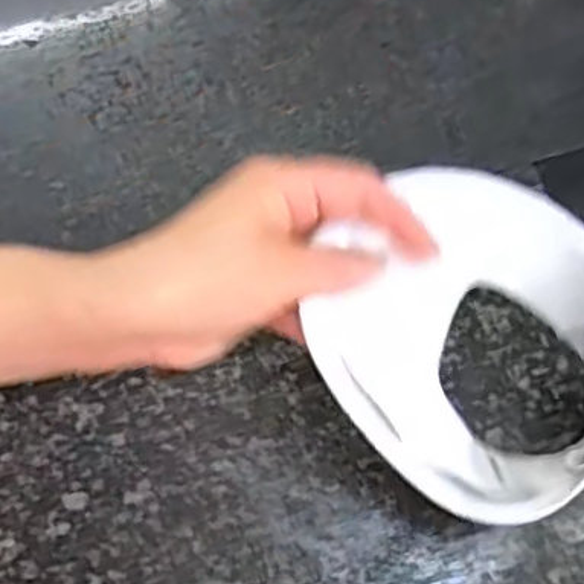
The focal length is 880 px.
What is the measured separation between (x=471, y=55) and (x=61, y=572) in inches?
13.71

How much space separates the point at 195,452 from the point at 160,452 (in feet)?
0.05

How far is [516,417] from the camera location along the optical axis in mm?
430

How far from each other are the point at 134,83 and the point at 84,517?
234mm

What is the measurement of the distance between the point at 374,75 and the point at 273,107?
0.06 metres

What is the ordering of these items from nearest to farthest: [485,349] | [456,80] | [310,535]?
[310,535], [485,349], [456,80]

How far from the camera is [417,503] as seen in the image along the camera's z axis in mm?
406

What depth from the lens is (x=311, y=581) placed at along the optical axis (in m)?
0.39

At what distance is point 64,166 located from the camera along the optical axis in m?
0.45

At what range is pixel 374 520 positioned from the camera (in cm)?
40.2

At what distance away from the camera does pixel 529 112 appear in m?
0.49

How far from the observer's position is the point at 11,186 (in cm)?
44.8

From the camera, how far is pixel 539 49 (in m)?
0.51

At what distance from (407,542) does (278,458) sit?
7.0cm

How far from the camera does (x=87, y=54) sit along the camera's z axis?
0.48 metres

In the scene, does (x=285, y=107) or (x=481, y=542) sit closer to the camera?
(x=481, y=542)

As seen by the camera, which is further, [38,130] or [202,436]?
[38,130]

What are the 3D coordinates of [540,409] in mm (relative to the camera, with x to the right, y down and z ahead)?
(120, 57, 432)

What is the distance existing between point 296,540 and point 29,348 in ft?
0.50

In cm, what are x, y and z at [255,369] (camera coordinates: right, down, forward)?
(-1.8, 3.8, 42.2)

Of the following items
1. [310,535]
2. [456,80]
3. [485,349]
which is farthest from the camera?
[456,80]

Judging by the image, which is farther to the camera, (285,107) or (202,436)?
(285,107)

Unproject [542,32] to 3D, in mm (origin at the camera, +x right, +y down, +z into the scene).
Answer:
(138, -143, 511)
